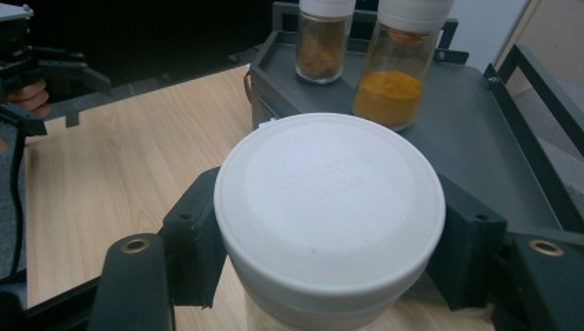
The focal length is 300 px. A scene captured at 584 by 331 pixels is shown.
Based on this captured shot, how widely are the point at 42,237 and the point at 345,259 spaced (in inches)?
19.52

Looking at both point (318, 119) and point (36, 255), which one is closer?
point (318, 119)

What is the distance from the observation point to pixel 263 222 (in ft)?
0.236

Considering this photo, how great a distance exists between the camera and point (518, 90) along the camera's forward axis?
187.8cm

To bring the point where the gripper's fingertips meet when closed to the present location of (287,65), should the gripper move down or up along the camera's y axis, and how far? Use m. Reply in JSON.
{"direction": "up", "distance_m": 0.153}

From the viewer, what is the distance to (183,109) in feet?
2.021

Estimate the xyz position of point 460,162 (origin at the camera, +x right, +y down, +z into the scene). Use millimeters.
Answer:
(178, -4, 313)

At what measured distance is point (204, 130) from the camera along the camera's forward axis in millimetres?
568

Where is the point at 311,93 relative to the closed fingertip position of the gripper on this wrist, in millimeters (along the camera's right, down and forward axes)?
(17, -100, 271)

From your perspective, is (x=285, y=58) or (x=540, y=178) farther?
(x=285, y=58)

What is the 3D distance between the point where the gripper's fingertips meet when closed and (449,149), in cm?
27.1

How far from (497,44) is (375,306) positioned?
1.802 meters

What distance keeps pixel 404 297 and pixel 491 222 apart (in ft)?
1.093

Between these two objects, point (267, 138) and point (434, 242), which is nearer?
point (434, 242)

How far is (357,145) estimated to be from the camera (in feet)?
0.295

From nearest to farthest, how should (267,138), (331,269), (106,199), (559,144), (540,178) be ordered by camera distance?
(331,269)
(267,138)
(540,178)
(106,199)
(559,144)

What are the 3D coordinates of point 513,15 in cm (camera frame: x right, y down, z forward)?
(100.1, -67.9, 134.6)

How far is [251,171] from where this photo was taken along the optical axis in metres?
0.082

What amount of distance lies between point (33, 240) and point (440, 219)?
515 millimetres

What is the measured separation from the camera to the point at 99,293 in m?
0.053

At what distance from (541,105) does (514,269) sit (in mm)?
2371

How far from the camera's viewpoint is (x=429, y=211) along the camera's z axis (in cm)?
7.4

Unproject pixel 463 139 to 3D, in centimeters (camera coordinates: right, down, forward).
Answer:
(19.6, -3.0, 34.0)

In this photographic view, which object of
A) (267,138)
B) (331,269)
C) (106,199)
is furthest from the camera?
(106,199)

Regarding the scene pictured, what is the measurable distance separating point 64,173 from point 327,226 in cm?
56.8

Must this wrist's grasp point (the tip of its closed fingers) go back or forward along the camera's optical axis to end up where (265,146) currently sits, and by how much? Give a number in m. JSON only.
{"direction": "back", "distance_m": 0.023}

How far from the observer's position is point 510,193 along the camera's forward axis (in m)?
0.286
